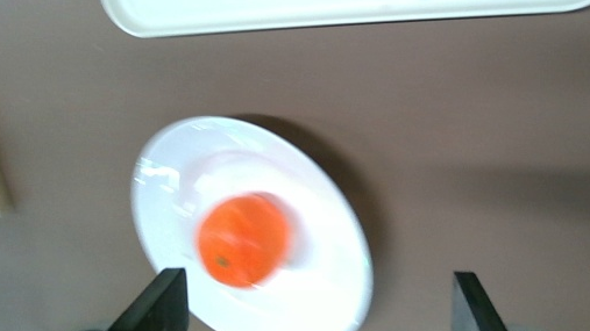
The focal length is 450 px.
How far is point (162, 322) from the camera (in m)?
0.130
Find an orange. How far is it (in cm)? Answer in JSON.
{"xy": [246, 232], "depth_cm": 33.6}
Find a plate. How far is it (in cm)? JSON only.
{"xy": [204, 162], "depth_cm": 37.9}
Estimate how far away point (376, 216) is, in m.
0.350
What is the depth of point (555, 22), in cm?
26.2
